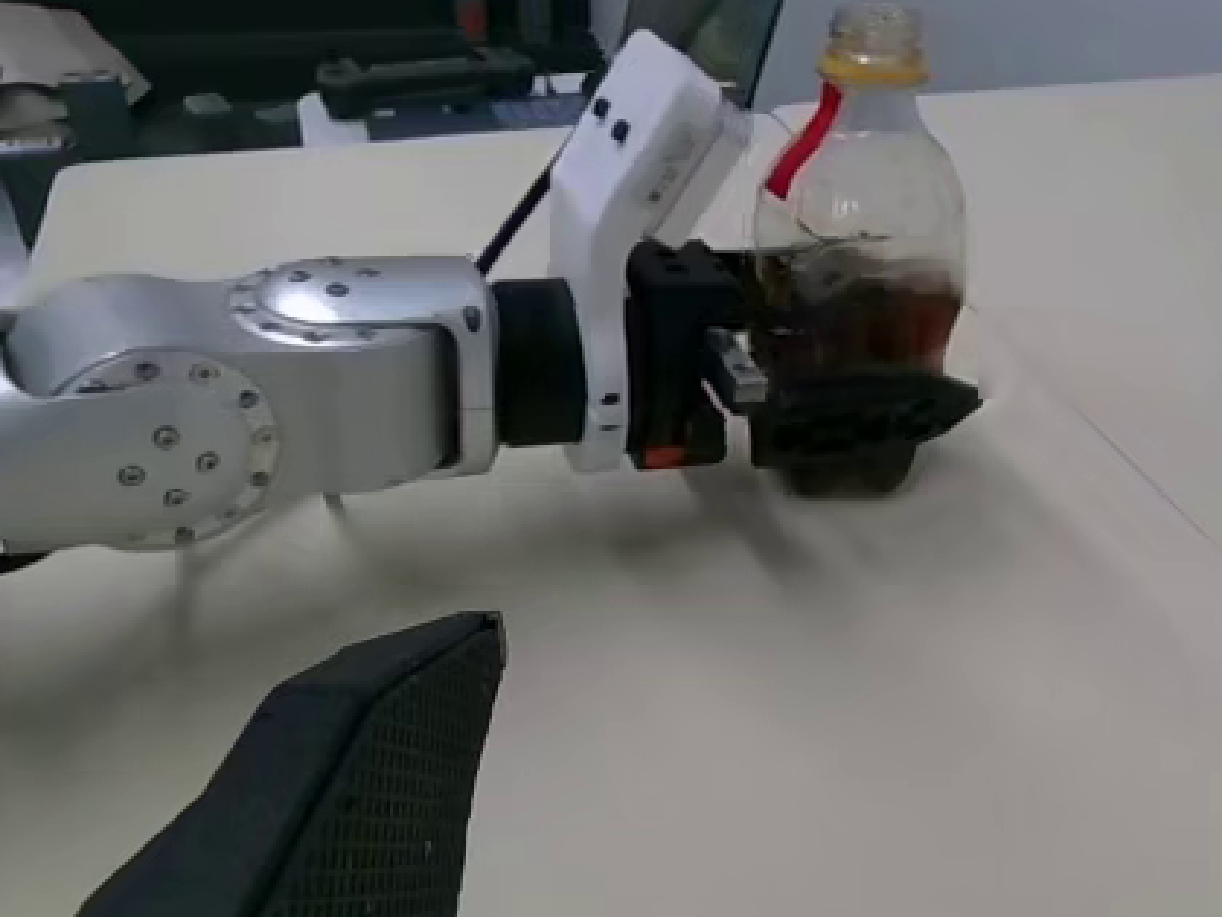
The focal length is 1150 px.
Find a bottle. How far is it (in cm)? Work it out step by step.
Position in the image: (859, 216)
Opposite edges: (858, 7), (858, 371)
Size in the image = 371 - 7 = 364 px
Real size: about 10.8 cm
Depth = focal length * real size / size in the image = 1150 * 10.8 / 364 = 34.1 cm
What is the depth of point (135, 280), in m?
0.273
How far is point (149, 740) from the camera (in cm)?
30.2
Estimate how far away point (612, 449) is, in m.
0.336
